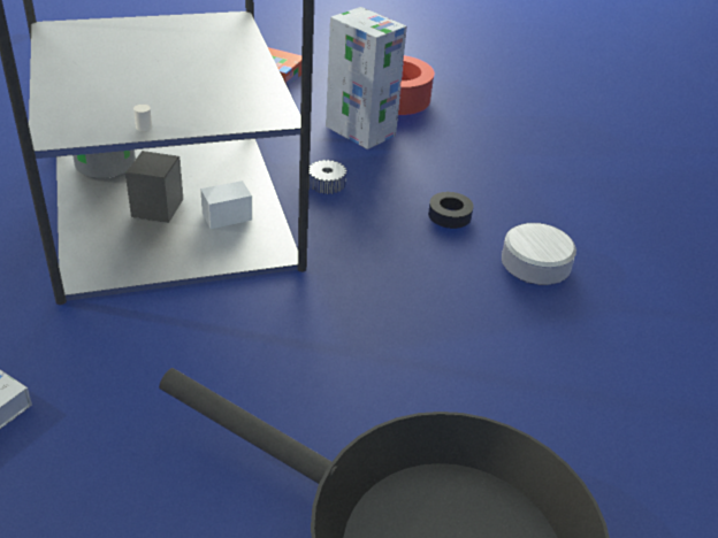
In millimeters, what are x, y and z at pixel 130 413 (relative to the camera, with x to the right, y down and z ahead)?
(-218, 138, 781)

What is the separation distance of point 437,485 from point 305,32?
1.440 ft

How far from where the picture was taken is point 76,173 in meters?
1.079

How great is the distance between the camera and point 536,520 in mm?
711

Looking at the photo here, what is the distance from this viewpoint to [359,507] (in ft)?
2.329

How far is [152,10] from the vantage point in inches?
60.48

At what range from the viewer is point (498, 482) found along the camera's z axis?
740mm

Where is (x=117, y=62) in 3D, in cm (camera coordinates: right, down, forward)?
(-27.6, -23.6, 93.5)

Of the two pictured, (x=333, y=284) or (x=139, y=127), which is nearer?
(x=139, y=127)

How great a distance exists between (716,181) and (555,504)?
67.5cm

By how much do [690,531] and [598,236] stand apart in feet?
1.432

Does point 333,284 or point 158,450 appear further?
point 333,284

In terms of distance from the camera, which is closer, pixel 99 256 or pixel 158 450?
pixel 158 450

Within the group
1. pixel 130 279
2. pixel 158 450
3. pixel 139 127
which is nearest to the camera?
pixel 158 450

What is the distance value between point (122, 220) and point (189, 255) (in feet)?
0.366

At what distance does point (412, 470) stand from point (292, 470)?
0.356 ft

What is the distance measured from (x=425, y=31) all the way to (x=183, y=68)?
72.3 centimetres

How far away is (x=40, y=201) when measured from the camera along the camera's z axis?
2.651ft

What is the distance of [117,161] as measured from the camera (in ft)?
3.475

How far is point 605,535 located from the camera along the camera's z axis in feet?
2.153

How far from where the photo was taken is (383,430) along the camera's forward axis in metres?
0.731

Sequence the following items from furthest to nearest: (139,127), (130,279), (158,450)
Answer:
(130,279), (139,127), (158,450)

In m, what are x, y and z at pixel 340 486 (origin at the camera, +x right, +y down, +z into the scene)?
(-0.016, 0.186, 0.697)
